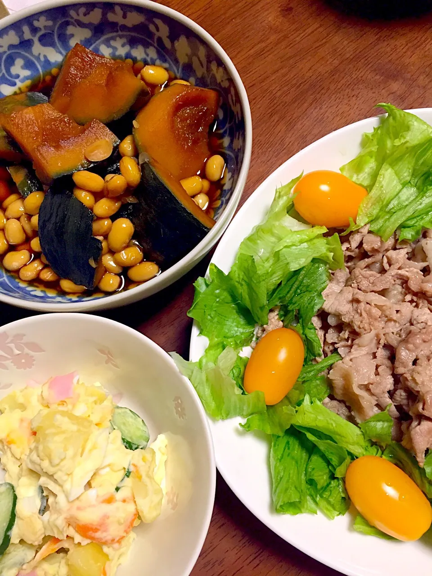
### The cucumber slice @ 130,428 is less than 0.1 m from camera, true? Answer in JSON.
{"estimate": false}

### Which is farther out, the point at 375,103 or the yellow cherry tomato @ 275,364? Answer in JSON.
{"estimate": "point at 375,103"}

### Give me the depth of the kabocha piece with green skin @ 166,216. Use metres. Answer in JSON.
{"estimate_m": 0.253}

